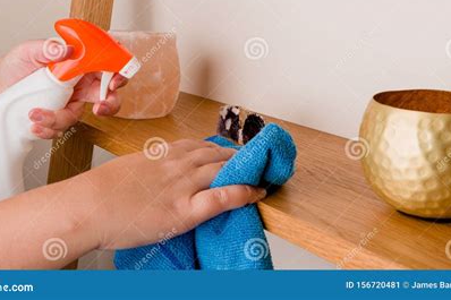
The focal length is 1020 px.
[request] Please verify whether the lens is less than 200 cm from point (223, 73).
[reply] yep
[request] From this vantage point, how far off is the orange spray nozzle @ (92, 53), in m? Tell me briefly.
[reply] From where the picture was taken, the orange spray nozzle @ (92, 53) is about 1.136 m away.
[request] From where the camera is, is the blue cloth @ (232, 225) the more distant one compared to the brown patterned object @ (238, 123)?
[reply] nope
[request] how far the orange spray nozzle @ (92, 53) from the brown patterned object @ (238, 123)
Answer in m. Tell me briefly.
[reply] The distance from the orange spray nozzle @ (92, 53) to the brown patterned object @ (238, 123) is 0.196 m.
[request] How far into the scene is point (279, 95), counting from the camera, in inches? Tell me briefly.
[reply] Point (279, 95) has a depth from the camera of 52.0 in.
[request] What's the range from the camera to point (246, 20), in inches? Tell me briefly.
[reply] Point (246, 20) is at a depth of 53.4 in.
